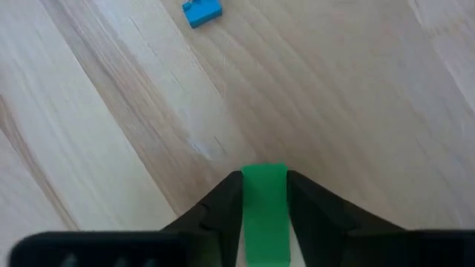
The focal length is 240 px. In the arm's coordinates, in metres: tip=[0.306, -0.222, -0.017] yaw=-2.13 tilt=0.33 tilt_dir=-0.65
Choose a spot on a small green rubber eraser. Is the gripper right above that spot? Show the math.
Small green rubber eraser: pixel (264, 215)
Going straight down, the gripper lands at: (261, 177)
Gap right in the image ≈ -0.001 m
Gap up in the image ≈ -0.010 m
Image right, in the arm's axes = (cos(yaw), sin(yaw)) = (cos(-2.13), sin(-2.13)) = (-0.531, -0.848)
Image up, in the arm's axes = (-sin(yaw), cos(yaw)) = (0.848, -0.531)
Move = gap right · image right + gap up · image up = -0.001 · (-0.531, -0.848) + (-0.010) · (0.848, -0.531) = (-0.008, 0.006) m
Target = tip + move = (0.306, -0.222) + (-0.008, 0.006) = (0.298, -0.216) m
Length of the move = √((-0.008)² + 0.006²) = 0.010 m
Lined up (within 0.02 m)? 0.010 < 0.02, so yes
